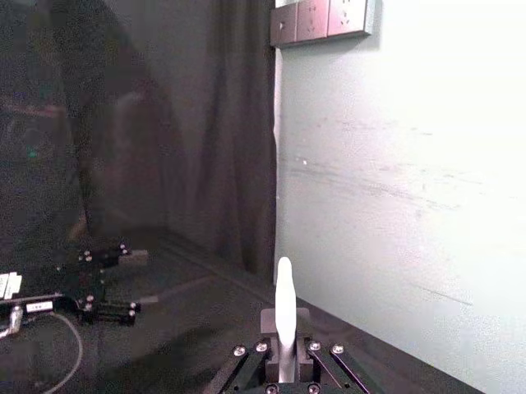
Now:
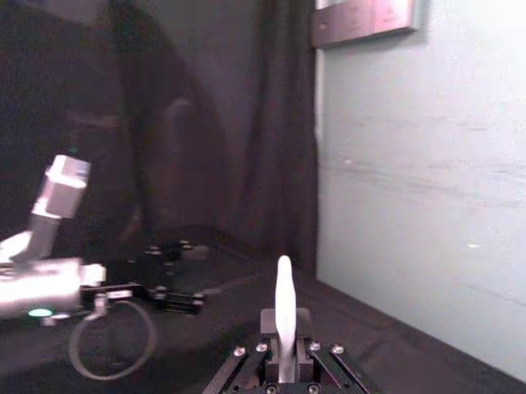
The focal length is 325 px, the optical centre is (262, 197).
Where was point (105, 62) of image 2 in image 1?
[43, 48]
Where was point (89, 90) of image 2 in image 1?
[24, 77]
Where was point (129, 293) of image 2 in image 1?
[51, 305]
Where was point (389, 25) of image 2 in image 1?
[345, 27]
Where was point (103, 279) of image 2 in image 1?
[21, 290]
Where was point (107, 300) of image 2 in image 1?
[25, 313]
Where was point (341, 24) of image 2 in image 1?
[299, 23]
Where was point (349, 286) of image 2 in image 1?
[305, 288]
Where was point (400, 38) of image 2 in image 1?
[356, 41]
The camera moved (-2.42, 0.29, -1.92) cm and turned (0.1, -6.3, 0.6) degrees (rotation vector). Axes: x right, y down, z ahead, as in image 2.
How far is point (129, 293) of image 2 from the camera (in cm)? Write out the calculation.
In image 1: (51, 305)
Lens distortion: small
Corrected for the turn = (51, 305) rotated by (-0.1, 6.3, -0.6) degrees = (100, 301)
Shift in x = 100 - 129 = -29 px
Pixels from centre = 100 - 262 = -162 px
Depth = (focal length * move right - pixels from centre * move ahead) / shift = (325 * (-2.42) - (-162) * (-1.92)) / (-29) = (-786.5 - 311.04) / (-29) = -1097.54 / (-29) = 37.8 cm
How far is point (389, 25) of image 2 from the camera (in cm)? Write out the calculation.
In image 1: (345, 27)
Lens distortion: small
Corrected for the turn = (345, 27) rotated by (-0.1, 6.3, -0.6) degrees = (382, 21)
Shift in x = 382 - 389 = -7 px, too small to triangulate
Estimated depth ~ 69.8 cm
